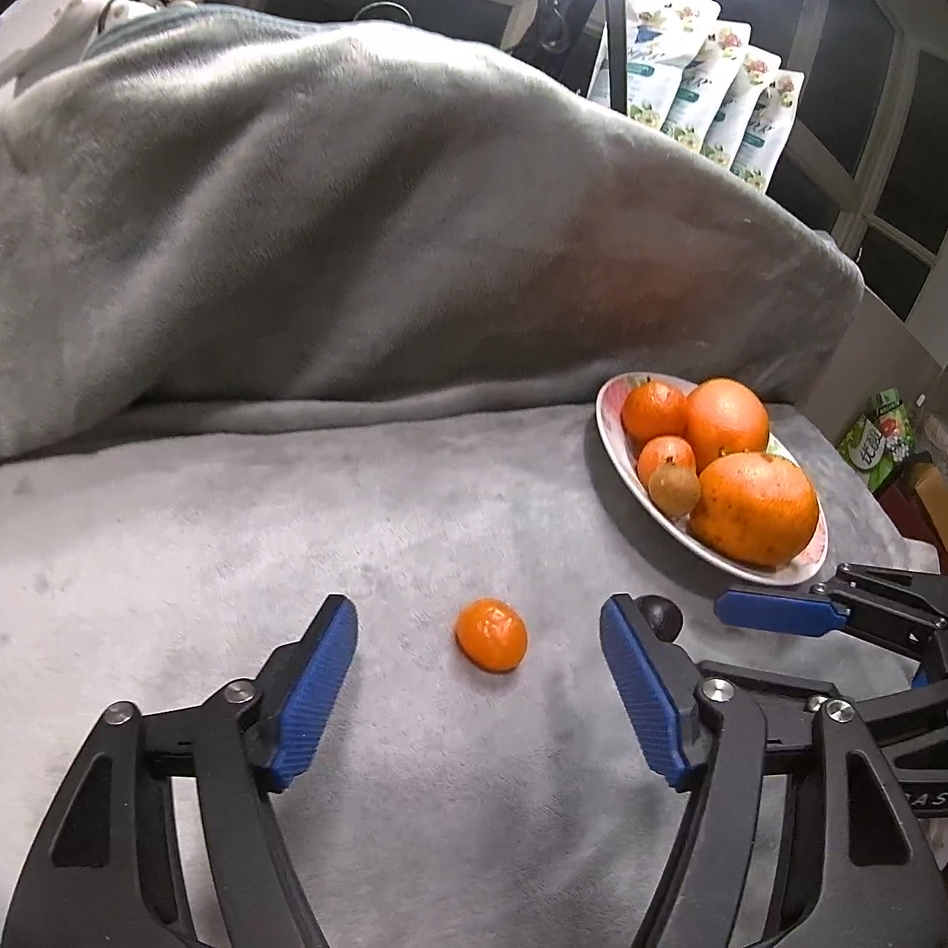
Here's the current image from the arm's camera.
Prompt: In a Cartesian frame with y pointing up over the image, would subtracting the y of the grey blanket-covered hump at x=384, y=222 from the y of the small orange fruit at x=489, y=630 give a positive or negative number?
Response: negative

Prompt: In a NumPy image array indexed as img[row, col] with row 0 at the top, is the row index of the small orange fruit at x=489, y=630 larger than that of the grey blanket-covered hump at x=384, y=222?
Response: yes

